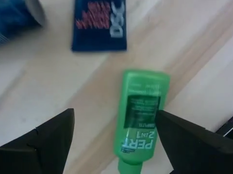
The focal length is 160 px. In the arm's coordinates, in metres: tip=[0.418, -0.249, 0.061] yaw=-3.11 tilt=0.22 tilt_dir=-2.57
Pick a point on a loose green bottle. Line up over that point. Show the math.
Loose green bottle: pixel (138, 115)
Where the gripper would land: (103, 98)
Offset right in the picture ≈ 0.024 m
Offset up in the picture ≈ -0.008 m
Picture right, in the arm's axes = (cos(yaw), sin(yaw)) = (cos(-3.11), sin(-3.11)) = (-1.000, -0.032)
Picture up, in the arm's axes = (-sin(yaw), cos(yaw)) = (0.032, -1.000)
Move = offset right × picture right + offset up × picture up = 0.024 × (-1.000, -0.032) + (-0.008) × (0.032, -1.000) = (-0.024, 0.007) m
New position = tip + move = (0.418, -0.249) + (-0.024, 0.007) = (0.394, -0.242) m
Distance to move = √((-0.024)² + 0.007²) = 0.025 m
Lined up before moving (within 0.02 m)? 0.025 ≥ 0.02, so no
